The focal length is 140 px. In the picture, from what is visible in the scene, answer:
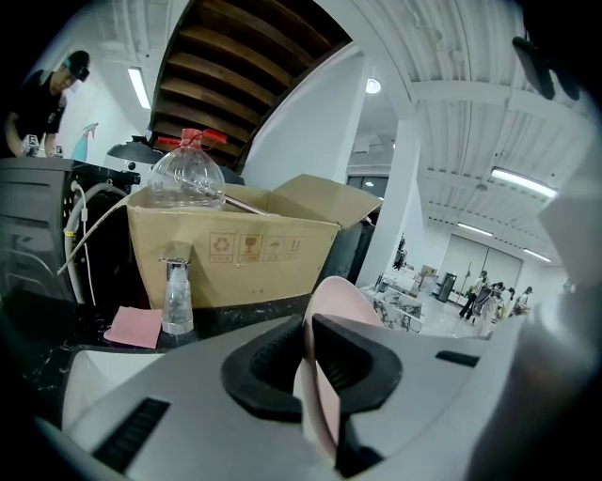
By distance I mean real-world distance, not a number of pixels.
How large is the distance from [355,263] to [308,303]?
109.4 cm

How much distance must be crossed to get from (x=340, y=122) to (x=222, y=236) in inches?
38.88

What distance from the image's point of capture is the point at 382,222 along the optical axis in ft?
4.309

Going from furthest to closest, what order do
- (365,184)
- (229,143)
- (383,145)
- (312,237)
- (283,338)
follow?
(365,184)
(383,145)
(229,143)
(312,237)
(283,338)

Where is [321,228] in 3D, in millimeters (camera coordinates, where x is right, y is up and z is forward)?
(52, 42, 414)

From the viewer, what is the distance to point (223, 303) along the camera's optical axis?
32.9 cm

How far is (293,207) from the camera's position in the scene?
677 millimetres

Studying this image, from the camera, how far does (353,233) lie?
1184 mm

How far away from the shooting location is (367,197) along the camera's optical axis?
0.570 meters

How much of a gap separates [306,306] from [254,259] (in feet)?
0.825

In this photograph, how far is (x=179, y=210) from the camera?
20.4 cm

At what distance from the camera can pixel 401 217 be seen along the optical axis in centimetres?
118.6

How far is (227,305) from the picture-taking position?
1.110 feet

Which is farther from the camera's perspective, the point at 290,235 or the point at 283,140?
the point at 283,140

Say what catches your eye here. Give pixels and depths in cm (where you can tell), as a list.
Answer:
- open cardboard box (235,245): 28.7 cm
- clear bottle (187,173)

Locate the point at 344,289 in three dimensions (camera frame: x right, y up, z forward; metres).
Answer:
(0.051, -0.059, 0.169)

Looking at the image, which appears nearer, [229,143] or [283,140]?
[283,140]

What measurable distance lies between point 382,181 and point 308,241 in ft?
20.927
